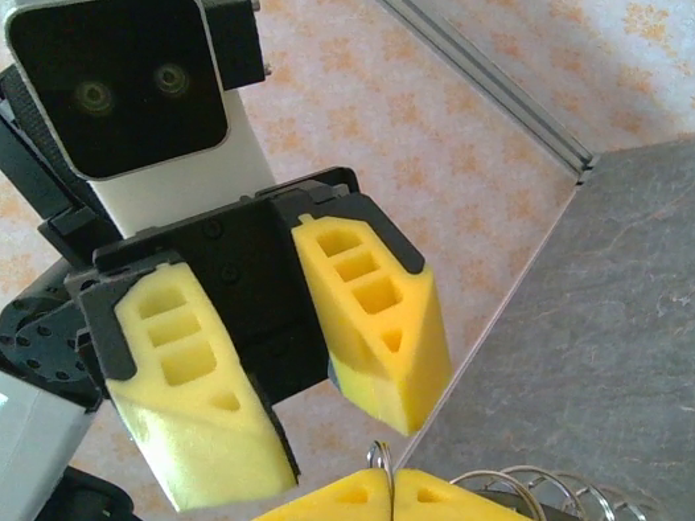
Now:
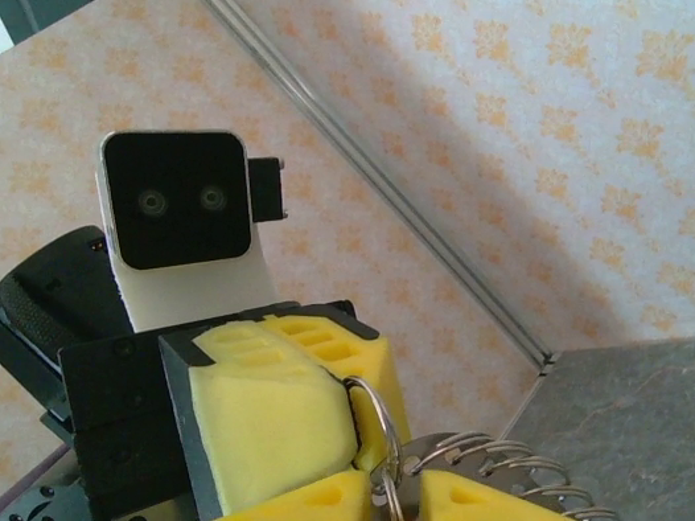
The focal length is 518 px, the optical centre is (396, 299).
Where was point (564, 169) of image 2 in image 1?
out of view
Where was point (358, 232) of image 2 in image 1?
[346, 43]
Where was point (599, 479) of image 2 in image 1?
[626, 303]
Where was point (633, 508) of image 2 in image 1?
[659, 335]
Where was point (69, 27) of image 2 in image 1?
out of view
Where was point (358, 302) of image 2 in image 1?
[360, 132]
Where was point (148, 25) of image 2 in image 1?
out of view
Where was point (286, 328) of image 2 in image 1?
moved
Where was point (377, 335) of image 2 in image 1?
moved
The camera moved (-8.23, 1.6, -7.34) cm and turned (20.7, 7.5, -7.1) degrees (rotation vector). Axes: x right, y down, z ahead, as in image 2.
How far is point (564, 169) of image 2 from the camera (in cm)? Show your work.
Same point in image 1: out of view, so can't triangulate
Depth ≈ 64.7 cm
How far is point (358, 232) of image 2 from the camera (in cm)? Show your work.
Same point in image 1: (346, 43)
Lens distortion: small
Corrected for the turn = (346, 43) rotated by (-20.7, -7.5, 7.1) degrees = (303, 238)
Shift in x = 303 - 358 = -55 px
Pixels from centre = 303 - 396 = -93 px
Depth = (focal length · move right - pixels from centre · move ahead) / shift = (518 · (-8.23) - (-93) · (-7.34)) / (-55) = (-4263.14 - 682.62) / (-55) = -4945.76 / (-55) = 89.9 cm
